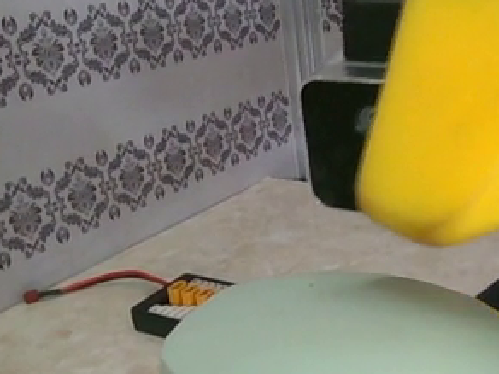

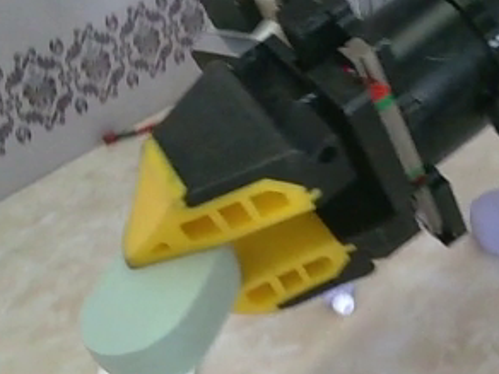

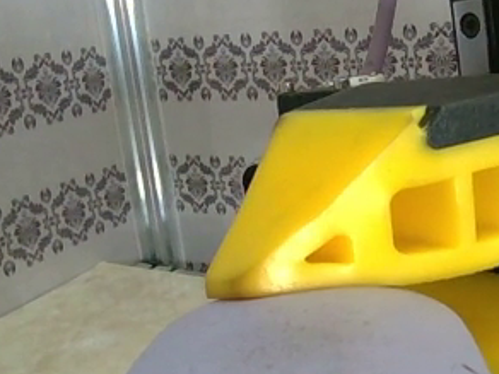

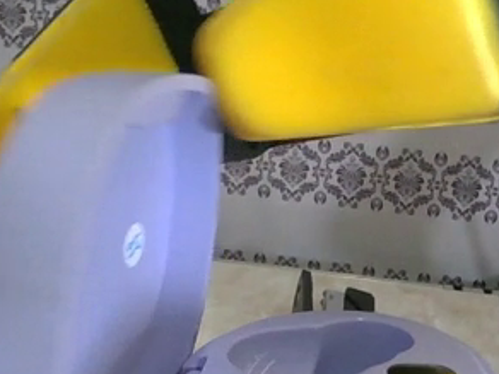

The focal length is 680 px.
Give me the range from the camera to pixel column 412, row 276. Roughly 27.8 in
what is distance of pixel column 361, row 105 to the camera Roughly 3.4 in
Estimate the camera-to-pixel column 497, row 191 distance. Roughly 25.9 in
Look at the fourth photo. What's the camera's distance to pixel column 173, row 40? Roughly 7.3 in
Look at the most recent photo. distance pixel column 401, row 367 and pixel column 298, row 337 Roughly 0.7 in
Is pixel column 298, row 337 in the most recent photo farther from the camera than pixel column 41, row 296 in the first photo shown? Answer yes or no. No
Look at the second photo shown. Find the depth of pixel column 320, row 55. Roughly 7.9 in
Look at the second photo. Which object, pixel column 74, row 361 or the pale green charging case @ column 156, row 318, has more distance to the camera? Pixel column 74, row 361
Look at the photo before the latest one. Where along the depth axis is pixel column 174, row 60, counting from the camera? Roughly 30.1 in
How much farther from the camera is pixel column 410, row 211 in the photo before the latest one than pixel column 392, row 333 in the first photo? 1.1 in
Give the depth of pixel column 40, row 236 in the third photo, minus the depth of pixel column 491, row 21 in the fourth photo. 24.8 in
